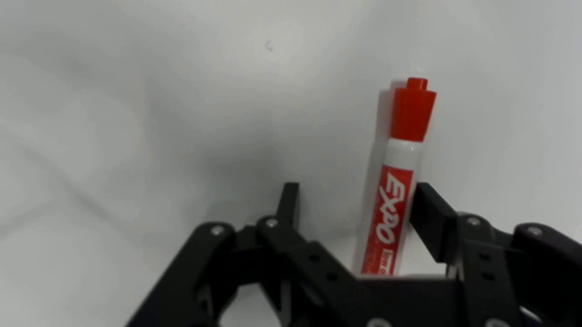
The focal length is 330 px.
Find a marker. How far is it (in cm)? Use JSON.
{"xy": [413, 98], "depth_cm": 15.0}
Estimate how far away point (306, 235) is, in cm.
17.2
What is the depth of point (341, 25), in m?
0.152
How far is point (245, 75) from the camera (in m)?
0.152
